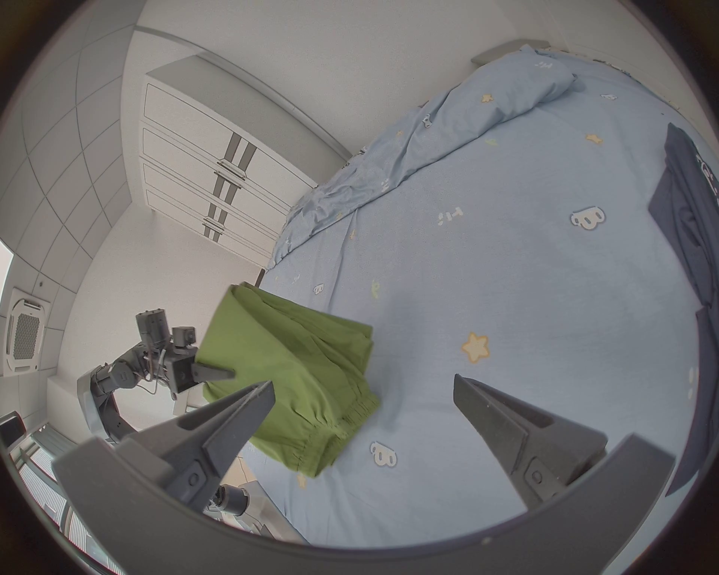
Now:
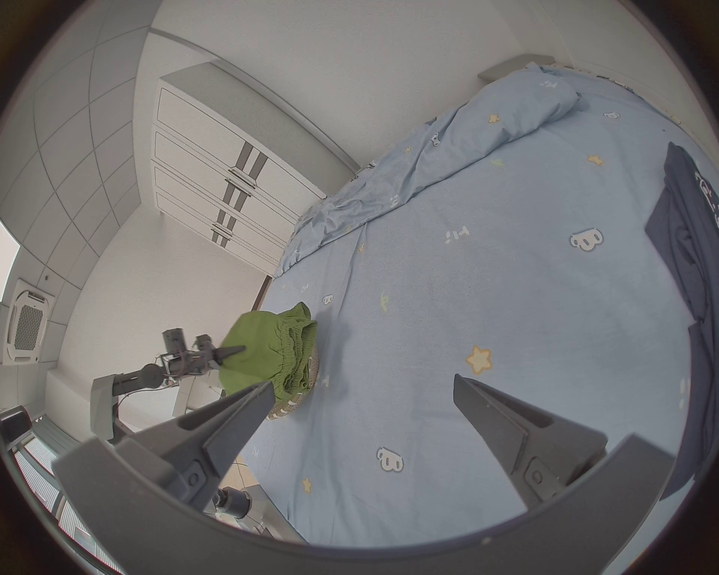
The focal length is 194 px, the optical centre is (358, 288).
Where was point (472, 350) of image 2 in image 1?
[468, 337]
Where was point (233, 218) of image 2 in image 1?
[224, 211]
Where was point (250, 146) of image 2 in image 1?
[238, 136]
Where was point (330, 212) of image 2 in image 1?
[320, 200]
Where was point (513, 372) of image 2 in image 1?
[513, 360]
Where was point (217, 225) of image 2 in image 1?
[208, 219]
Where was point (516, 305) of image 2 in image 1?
[514, 288]
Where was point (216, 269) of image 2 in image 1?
[210, 265]
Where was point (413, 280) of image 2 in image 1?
[405, 265]
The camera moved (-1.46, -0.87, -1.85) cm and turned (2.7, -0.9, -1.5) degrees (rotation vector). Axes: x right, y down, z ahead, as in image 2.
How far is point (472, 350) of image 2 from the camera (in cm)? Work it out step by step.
In image 1: (468, 337)
Lens distortion: too large to triangulate
Estimated depth ≈ 23.9 cm
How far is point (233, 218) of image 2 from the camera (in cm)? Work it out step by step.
In image 1: (224, 211)
Lens distortion: too large to triangulate
Estimated depth ≈ 155.4 cm
